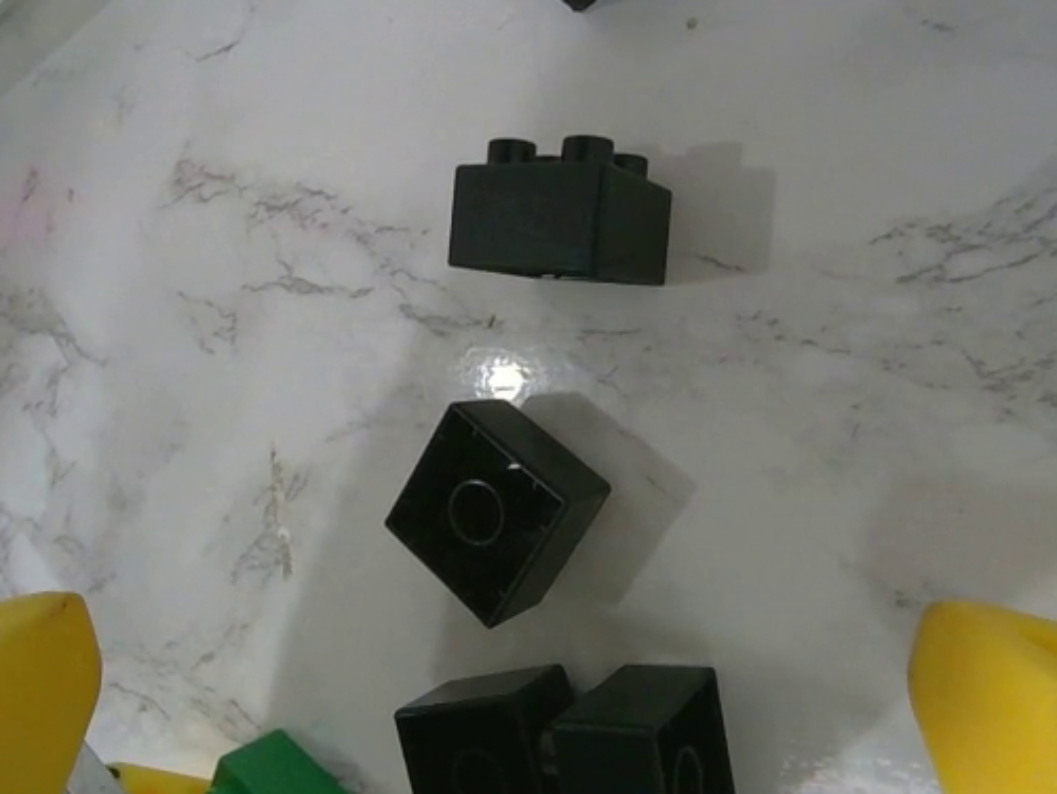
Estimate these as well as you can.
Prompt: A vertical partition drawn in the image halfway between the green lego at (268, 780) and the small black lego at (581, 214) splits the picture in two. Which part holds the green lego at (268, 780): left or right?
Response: left

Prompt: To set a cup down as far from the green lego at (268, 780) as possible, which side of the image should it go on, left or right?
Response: right

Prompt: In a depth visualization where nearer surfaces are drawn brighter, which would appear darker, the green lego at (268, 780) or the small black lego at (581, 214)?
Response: the green lego

